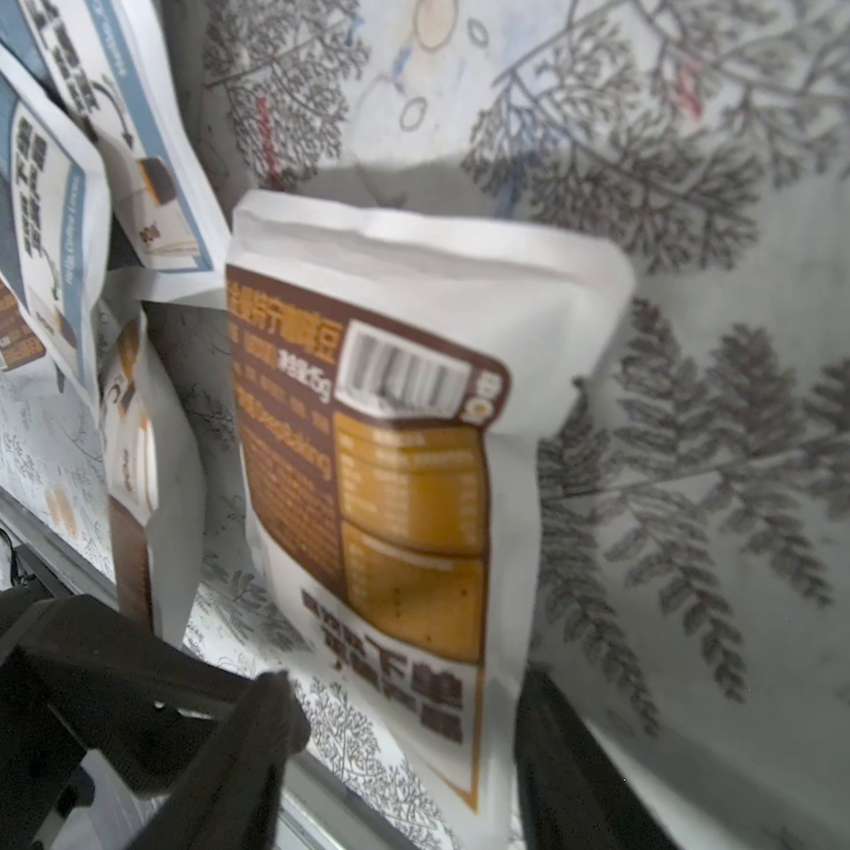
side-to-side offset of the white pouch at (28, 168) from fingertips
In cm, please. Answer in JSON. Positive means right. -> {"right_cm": -11.2}
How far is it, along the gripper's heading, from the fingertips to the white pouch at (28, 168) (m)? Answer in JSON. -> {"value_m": 0.099}
